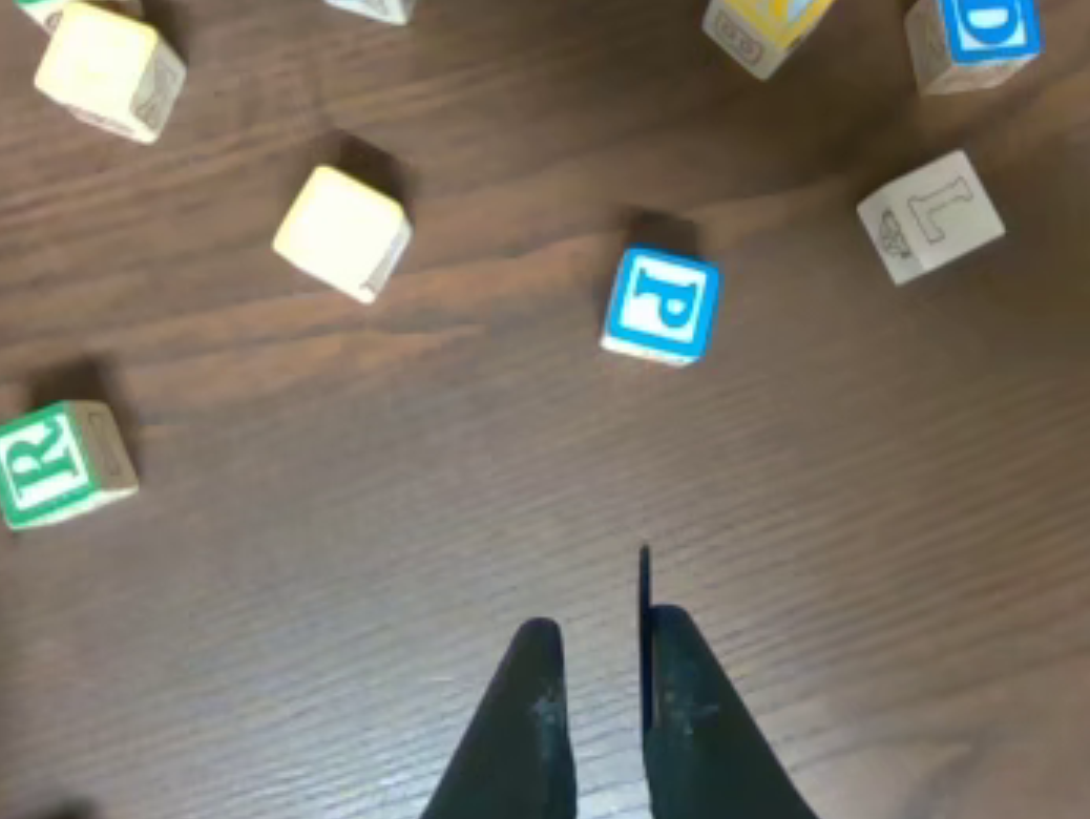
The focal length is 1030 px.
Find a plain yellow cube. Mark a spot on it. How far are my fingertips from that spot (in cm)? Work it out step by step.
Where the fingertips would meet: pixel (581, 708), depth ~ 9.5 cm
Plain yellow cube: pixel (344, 237), depth ~ 31.3 cm
Ahead = object depth - fingertip depth = 31.3 - 9.5 = 21.8 cm
Right of the fingertips ~ -7.3 cm
Down from the fingertips ~ -6.4 cm
Straight-line distance = sqrt(ahead**2 + right**2 + down**2) = sqrt(21.8**2 + (-7.3)**2 + (-6.4)**2) = 23.9 cm
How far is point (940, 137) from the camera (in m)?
0.362
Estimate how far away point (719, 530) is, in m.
0.339
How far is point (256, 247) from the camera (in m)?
0.342
